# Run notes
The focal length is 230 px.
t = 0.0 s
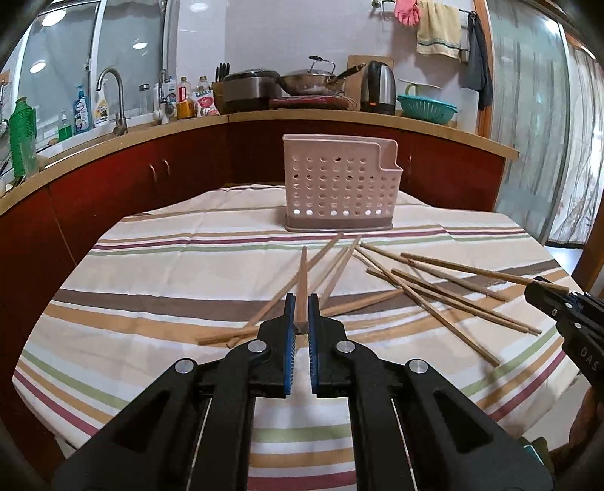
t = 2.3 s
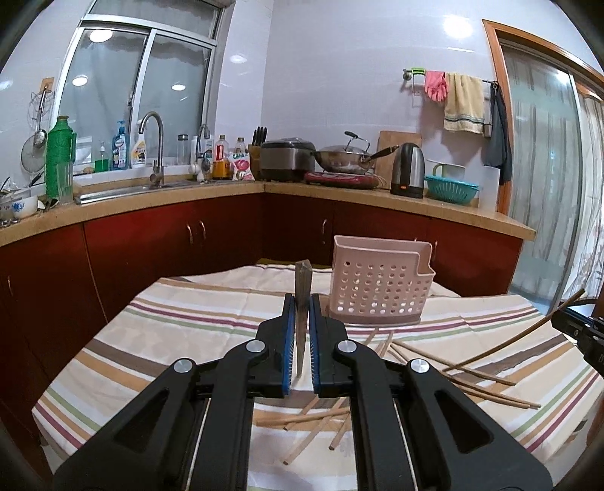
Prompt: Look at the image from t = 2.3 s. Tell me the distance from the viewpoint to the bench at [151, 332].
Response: 30.8 cm

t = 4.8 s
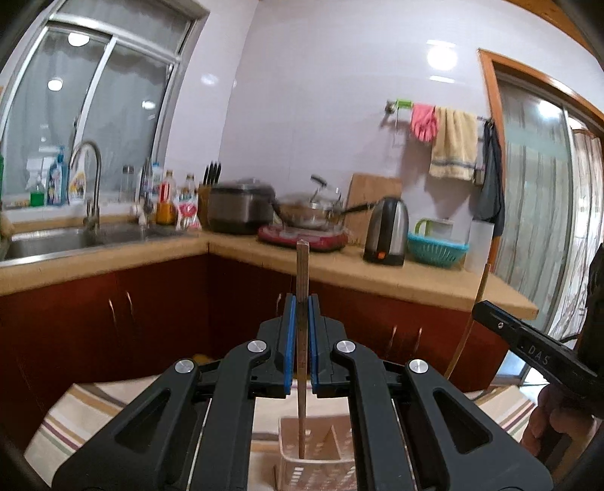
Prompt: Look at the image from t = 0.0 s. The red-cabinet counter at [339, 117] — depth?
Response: 67.7 cm

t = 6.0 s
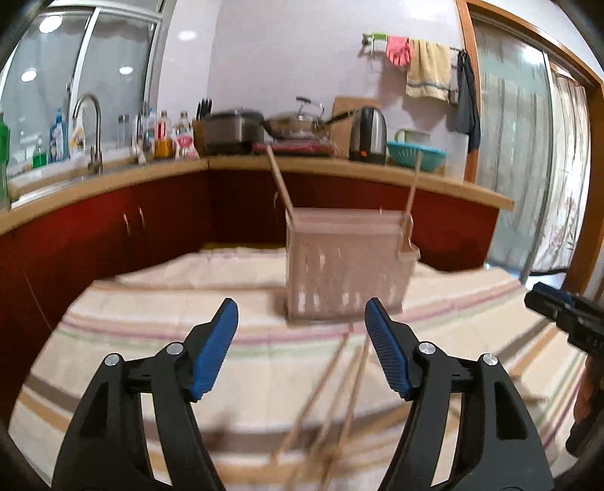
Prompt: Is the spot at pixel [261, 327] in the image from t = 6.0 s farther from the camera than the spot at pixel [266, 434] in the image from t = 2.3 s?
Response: Yes

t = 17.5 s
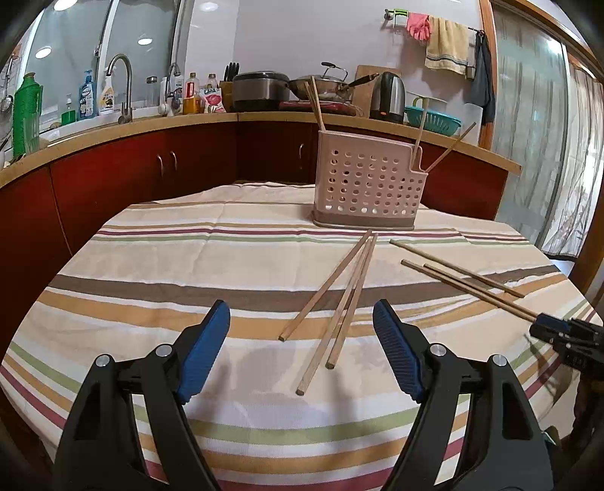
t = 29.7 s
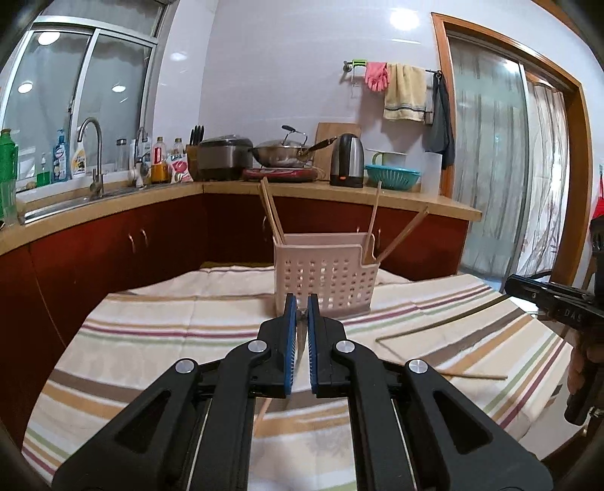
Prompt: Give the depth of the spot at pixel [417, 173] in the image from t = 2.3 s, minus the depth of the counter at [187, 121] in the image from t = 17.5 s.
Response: 17.4 cm

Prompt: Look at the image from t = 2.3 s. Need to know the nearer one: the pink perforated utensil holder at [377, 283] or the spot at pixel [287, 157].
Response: The pink perforated utensil holder at [377, 283]

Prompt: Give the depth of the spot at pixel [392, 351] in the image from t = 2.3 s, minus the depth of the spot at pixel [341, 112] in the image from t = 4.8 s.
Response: -78.3 cm

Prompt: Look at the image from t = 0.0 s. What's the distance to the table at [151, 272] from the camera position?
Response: 27.6 cm

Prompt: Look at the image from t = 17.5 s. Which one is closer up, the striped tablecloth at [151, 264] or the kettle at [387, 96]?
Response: The striped tablecloth

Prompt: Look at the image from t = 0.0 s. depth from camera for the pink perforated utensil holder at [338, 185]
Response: 32.6 cm

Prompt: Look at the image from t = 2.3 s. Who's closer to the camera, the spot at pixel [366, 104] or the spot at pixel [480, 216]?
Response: The spot at pixel [480, 216]

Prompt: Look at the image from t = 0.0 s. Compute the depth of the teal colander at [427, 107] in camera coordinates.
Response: 73.7 cm

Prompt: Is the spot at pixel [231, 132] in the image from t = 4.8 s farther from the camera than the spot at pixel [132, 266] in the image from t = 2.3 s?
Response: Yes

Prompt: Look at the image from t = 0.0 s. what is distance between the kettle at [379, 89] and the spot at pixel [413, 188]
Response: 39.7 cm

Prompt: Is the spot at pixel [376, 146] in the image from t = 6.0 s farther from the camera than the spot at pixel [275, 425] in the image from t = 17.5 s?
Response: Yes

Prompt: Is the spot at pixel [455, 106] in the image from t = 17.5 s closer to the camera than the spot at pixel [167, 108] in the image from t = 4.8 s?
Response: Yes

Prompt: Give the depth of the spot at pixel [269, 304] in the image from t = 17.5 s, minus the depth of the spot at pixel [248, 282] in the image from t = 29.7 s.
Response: -32.7 cm

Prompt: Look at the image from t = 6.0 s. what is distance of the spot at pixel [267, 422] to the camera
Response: 17.2 cm

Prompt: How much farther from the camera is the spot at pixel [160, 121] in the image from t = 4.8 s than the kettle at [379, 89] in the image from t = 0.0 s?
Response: 37.9 cm

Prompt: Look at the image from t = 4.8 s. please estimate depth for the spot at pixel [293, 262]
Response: 67.0 cm

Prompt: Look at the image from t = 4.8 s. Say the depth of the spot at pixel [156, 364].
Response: 60.2 cm

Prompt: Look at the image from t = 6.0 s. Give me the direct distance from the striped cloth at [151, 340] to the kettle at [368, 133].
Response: 83.8 cm

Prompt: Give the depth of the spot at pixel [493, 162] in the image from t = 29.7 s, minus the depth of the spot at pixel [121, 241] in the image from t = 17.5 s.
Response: 84.0 cm

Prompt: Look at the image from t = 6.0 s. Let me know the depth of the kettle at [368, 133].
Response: 73.4 cm

